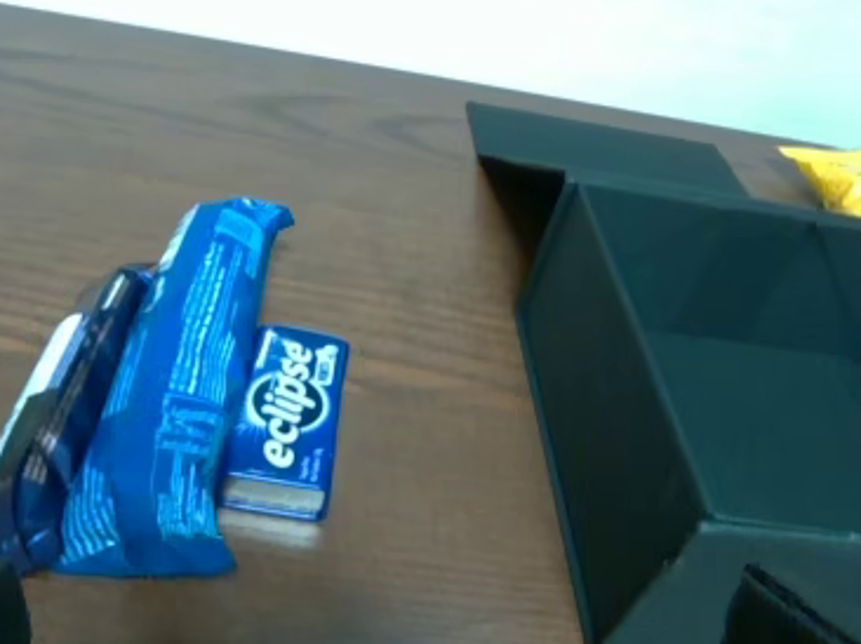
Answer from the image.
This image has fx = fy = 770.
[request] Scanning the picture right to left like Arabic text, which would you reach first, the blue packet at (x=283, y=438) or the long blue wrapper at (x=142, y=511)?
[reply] the blue packet
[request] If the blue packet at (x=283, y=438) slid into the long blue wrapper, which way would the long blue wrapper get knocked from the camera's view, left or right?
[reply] left
